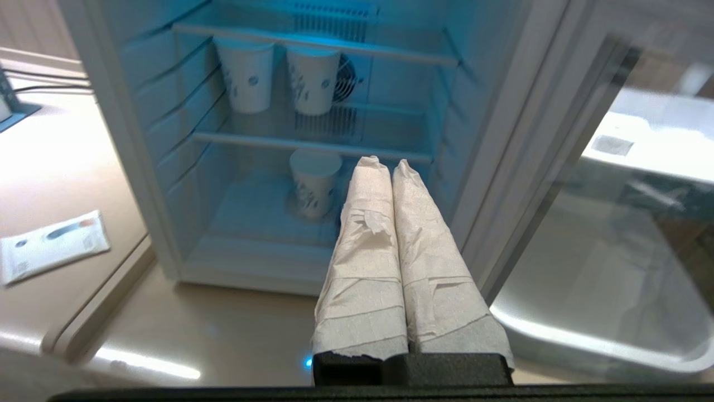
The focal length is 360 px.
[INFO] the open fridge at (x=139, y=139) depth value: 35 centimetres
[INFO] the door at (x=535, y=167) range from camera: 25 centimetres
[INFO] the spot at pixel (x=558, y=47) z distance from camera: 22 centimetres
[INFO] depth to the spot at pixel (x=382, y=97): 54 centimetres
